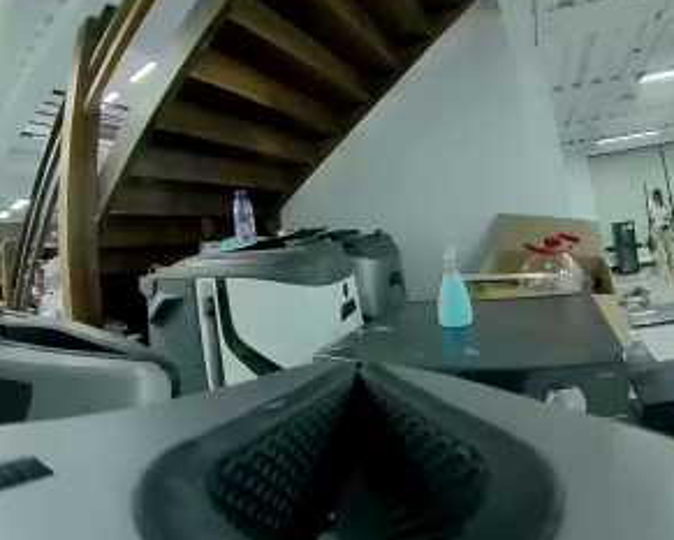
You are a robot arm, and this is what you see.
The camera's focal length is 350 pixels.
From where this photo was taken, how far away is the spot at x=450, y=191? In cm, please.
Roughly 197.9 cm.
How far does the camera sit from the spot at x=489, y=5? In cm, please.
Roughly 168.2 cm.
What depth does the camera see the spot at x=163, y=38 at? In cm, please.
Roughly 157.0 cm.
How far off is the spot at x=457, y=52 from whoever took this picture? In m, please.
Roughly 1.807 m.
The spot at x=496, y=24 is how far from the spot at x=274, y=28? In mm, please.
Roughly 1448 mm.
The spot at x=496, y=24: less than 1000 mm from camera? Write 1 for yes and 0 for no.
0
